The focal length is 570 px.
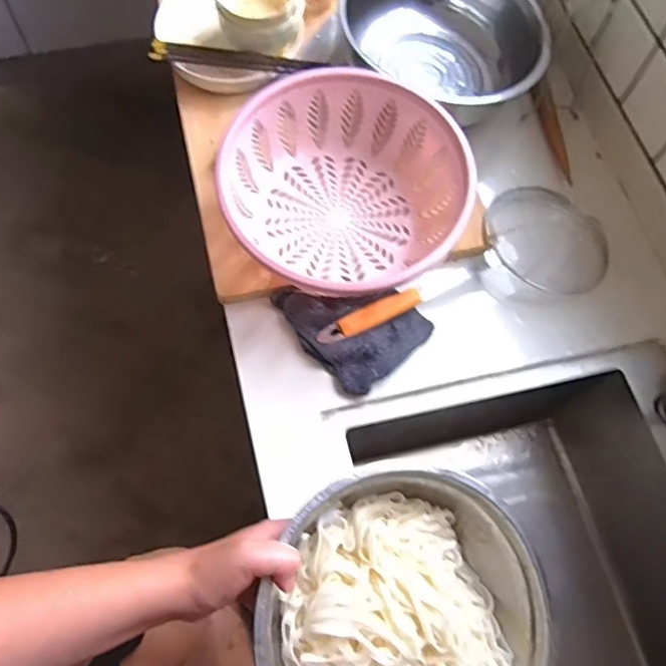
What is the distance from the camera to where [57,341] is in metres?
1.588

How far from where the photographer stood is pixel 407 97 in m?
0.729

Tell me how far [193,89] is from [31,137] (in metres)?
1.233

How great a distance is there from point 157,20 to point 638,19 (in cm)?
64.5

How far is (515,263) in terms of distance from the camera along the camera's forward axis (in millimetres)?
762

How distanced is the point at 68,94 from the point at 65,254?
19.83 inches

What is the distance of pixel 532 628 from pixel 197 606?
255 millimetres

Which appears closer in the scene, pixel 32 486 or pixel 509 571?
pixel 509 571

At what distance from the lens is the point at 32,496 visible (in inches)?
56.00

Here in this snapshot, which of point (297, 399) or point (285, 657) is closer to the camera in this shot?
point (285, 657)

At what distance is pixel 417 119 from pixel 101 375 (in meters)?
1.193

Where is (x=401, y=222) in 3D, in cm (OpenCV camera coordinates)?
(8.7, -14.3, 76.2)

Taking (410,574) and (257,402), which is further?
(257,402)

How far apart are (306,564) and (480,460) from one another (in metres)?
0.539

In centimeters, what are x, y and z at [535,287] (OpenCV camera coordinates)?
(25.5, -5.6, 75.5)

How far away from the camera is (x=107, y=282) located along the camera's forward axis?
1.640 m

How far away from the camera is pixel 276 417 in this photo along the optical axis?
2.202 feet

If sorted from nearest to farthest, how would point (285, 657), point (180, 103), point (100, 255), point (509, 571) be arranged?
1. point (285, 657)
2. point (509, 571)
3. point (180, 103)
4. point (100, 255)

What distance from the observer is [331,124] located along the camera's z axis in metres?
0.774

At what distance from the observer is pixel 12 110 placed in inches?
70.35

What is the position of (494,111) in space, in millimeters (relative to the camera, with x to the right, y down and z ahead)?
(235, -324, 882)

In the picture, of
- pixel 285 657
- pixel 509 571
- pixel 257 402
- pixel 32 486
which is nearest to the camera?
pixel 285 657

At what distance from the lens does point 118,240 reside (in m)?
1.667
